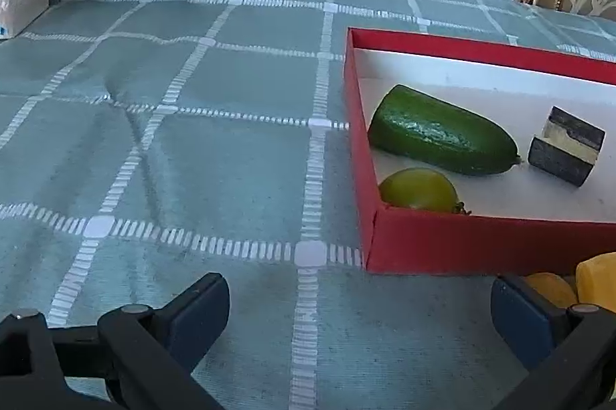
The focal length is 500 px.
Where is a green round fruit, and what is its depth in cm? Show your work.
Pixel: (418, 189)
Edge pixels: (380, 184), (456, 193)
Apparent size = √((456 - 380)² + (193 - 184)²) = 77 px
Physical size ≈ 3.0 cm
Distance = focal length · physical size / apparent size = 500 · 3.0 / 77 = 19.5 cm
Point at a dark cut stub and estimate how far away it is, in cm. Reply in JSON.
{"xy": [566, 146], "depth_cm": 24.7}
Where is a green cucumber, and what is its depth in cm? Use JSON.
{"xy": [444, 132], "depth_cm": 24.0}
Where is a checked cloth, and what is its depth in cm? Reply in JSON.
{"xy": [99, 151], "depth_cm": 22.9}
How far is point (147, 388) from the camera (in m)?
0.067
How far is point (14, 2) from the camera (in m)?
0.326
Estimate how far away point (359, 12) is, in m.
0.462
